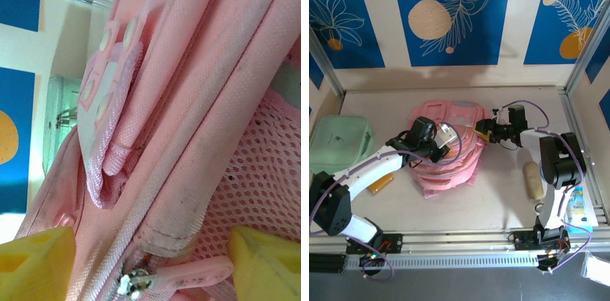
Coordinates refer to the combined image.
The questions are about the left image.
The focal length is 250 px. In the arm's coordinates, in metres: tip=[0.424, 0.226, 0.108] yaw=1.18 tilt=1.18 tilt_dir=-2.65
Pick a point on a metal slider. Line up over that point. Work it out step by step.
Metal slider: at (132, 284)
Spot straight below the gripper: (151, 238)
Gap right in the image ≈ 0.011 m, ignoring height (the point only appears left of the landing spot because of the viewpoint)
Gap up in the image ≈ -0.011 m
Image right, in the arm's axes = (cos(yaw), sin(yaw)) = (cos(1.18), sin(1.18)) = (0.381, 0.925)
Image up, in the arm's axes = (-sin(yaw), cos(yaw)) = (-0.925, 0.381)
Move = gap right * image right + gap up * image up = 0.011 * (0.381, 0.925) + (-0.011) * (-0.925, 0.381) = (0.014, 0.006) m
Goal = tip + move = (0.424, 0.226) + (0.014, 0.006) = (0.438, 0.232) m
Length of the move = sqrt(0.014^2 + 0.006^2) = 0.015 m
Lined up to begin with (within 0.02 m)? 0.015 < 0.02, so yes
